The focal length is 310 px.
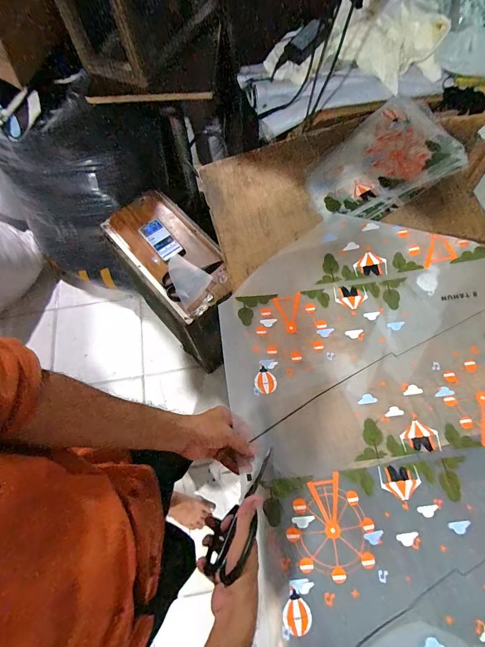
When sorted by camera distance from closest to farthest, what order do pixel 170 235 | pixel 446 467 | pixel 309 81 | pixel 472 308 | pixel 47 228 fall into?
pixel 446 467 < pixel 472 308 < pixel 309 81 < pixel 170 235 < pixel 47 228

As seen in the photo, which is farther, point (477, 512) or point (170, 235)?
point (170, 235)

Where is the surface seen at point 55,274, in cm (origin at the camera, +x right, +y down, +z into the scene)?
(-92.1, -24.1, 153.4)

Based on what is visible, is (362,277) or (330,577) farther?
(362,277)

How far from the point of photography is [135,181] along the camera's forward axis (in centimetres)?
126.4

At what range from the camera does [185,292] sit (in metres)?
0.896

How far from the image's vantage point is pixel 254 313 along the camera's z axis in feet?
2.133

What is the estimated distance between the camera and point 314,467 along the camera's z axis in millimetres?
530

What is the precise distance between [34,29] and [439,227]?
1.122 meters

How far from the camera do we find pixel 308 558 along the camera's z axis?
483 millimetres

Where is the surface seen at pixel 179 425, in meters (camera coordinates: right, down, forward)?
(-0.090, 0.146, 0.447)

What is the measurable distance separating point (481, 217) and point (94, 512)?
913 millimetres

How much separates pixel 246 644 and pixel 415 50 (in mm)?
1260

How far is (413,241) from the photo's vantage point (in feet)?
2.168

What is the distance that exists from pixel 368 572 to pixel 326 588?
0.227 ft

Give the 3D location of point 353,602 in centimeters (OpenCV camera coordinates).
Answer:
(16.5, 41.5, 46.5)

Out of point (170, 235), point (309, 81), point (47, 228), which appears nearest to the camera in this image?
point (309, 81)

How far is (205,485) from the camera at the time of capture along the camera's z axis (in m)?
1.205

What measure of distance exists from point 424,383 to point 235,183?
2.035 ft

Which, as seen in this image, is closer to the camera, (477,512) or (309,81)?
(477,512)

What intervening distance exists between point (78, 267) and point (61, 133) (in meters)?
0.601

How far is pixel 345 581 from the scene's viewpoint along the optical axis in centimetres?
47.3

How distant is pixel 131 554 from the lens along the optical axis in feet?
1.125
